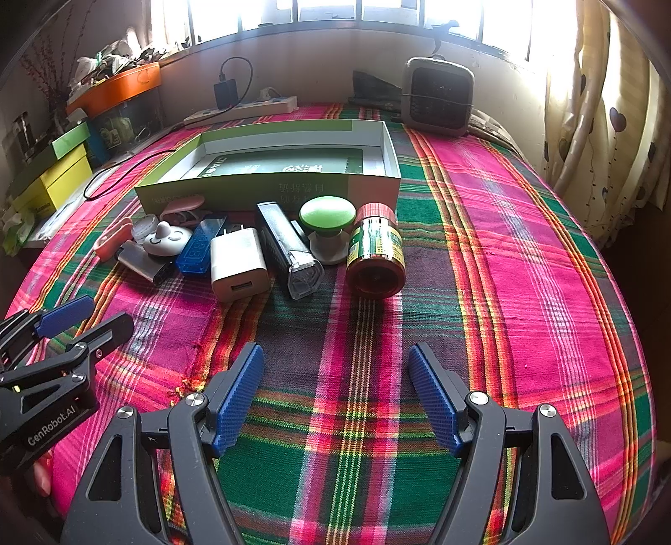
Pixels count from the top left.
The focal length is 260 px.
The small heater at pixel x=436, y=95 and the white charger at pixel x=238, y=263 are 39 cm apart.
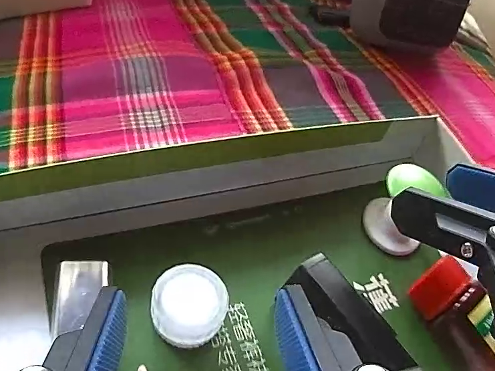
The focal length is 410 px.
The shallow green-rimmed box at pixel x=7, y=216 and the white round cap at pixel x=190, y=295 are 8 cm apart.
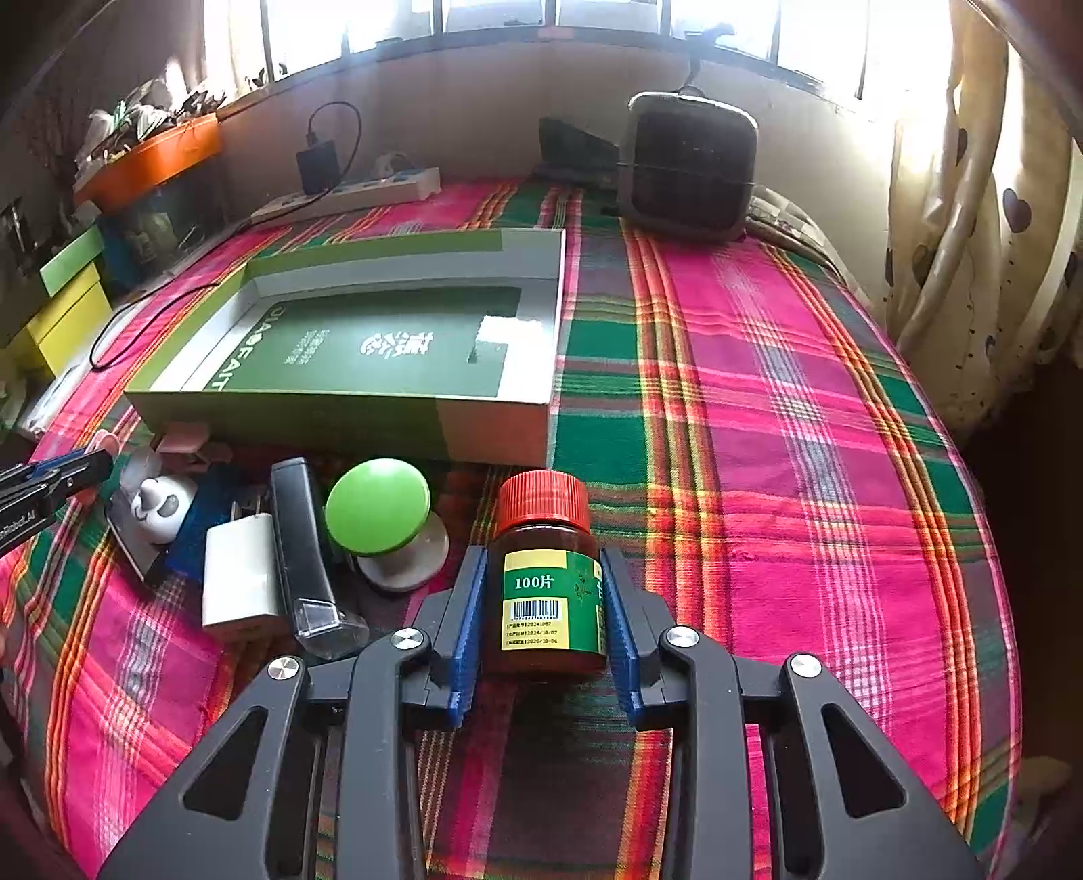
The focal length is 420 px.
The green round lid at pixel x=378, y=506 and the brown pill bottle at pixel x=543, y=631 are 6 cm apart.
